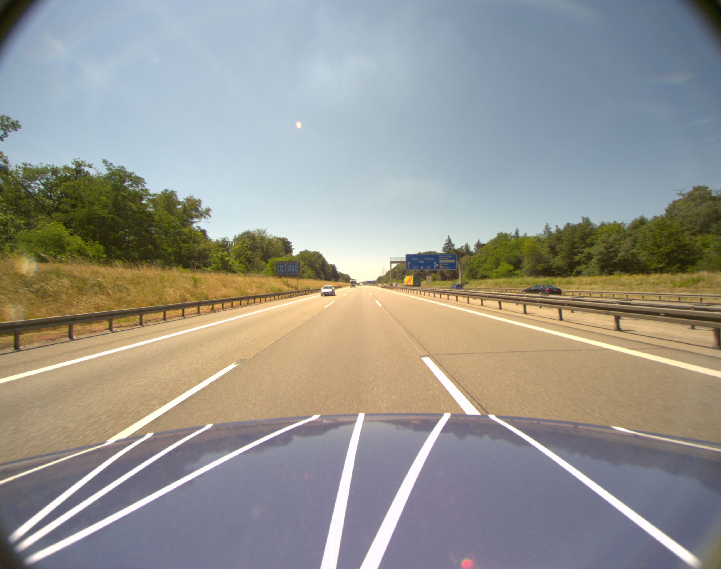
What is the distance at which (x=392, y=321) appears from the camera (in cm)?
1043

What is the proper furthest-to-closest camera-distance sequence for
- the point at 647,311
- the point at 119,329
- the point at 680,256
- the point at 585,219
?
1. the point at 585,219
2. the point at 680,256
3. the point at 119,329
4. the point at 647,311

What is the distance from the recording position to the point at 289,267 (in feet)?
148

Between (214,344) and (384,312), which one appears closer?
(214,344)

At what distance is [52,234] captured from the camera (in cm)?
1897

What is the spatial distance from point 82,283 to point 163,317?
3.88m

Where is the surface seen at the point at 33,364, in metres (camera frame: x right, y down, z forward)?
(-7.91, 1.86, 6.10)

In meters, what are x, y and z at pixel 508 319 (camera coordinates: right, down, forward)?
(5.80, 1.28, 10.01)

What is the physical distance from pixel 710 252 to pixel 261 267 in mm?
86701

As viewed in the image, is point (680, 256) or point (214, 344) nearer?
point (214, 344)

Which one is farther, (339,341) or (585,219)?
(585,219)

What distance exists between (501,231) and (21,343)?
84.0m

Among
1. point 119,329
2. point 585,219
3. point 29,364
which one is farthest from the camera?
point 585,219

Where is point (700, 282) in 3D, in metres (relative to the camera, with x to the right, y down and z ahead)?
(2.60, -0.04, 1.95)

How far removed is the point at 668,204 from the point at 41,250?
8007 cm

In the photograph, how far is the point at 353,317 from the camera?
1251 cm

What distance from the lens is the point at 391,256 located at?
7178cm

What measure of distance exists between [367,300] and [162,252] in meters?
26.1

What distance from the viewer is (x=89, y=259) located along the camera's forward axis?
2210 cm

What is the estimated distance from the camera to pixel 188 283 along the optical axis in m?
20.0

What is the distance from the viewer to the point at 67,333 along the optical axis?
9368 millimetres

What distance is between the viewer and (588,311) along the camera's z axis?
2697mm

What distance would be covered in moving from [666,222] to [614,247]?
1091 centimetres
